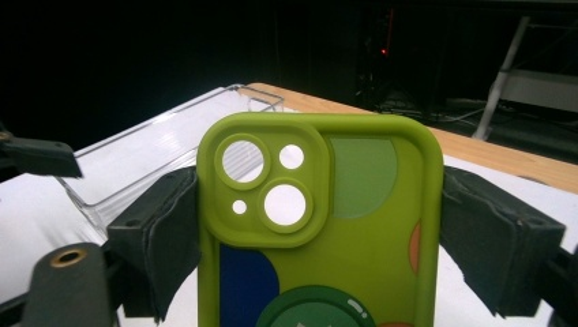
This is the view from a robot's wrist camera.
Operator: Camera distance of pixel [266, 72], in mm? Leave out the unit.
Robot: 1477
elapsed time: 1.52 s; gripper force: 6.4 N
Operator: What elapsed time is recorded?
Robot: The recorded elapsed time is 1.52 s.
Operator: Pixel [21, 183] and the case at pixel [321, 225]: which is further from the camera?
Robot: pixel [21, 183]
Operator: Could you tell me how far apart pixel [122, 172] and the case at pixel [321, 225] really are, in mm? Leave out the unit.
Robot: 347
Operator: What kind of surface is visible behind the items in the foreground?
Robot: A light wooden tabletop is visible, largely covered by a white sheet.
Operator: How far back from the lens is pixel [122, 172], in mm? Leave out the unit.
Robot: 361
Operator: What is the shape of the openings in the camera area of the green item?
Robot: The openings are round.
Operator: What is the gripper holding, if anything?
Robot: A green phone case
